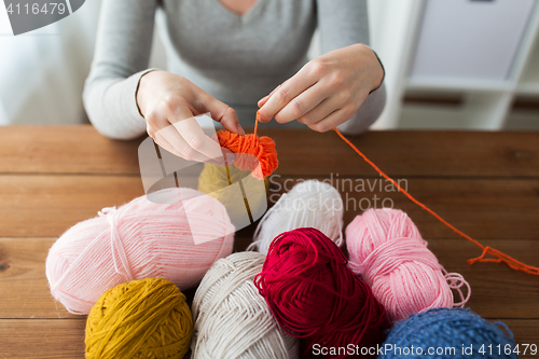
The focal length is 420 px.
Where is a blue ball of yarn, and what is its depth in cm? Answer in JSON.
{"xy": [448, 336], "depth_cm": 34.9}
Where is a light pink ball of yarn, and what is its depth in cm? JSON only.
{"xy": [139, 246], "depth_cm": 43.4}
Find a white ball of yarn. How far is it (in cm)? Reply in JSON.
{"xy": [236, 314], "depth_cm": 39.3}
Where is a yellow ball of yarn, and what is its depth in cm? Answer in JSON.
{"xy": [234, 192], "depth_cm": 48.9}
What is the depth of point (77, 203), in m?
0.57
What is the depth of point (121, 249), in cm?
42.8
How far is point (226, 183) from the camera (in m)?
0.49
